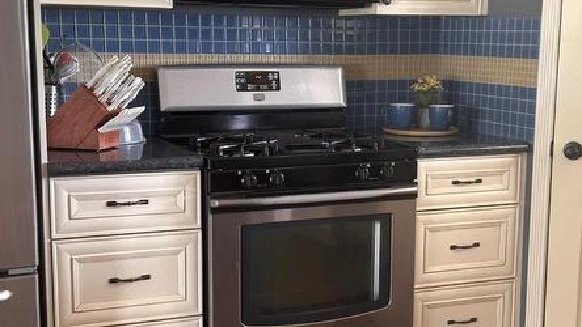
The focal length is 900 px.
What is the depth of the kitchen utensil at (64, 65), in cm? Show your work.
Edges: (62, 51), (62, 83)
True span ≈ 10.9 cm
Span in pixels = 83 - 51 = 32 px
Distance from the camera = focal length × true span / span in pixels = 900 × 10.9 / 32 = 306.6 cm
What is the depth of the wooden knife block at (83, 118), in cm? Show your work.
Edges: (46, 132), (119, 132)
True span ≈ 23.0 cm
Span in pixels = 119 - 46 = 73 px
Distance from the camera = focal length × true span / span in pixels = 900 × 23.0 / 73 = 283.6 cm
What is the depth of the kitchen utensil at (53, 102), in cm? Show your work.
Edges: (52, 83), (52, 116)
True span ≈ 10.9 cm
Span in pixels = 116 - 83 = 33 px
Distance from the camera = focal length × true span / span in pixels = 900 × 10.9 / 33 = 297.3 cm
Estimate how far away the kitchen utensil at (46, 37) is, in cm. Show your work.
Edges: (44, 23), (44, 49)
True span ≈ 8.6 cm
Span in pixels = 49 - 23 = 26 px
Distance from the camera = focal length × true span / span in pixels = 900 × 8.6 / 26 = 297.7 cm
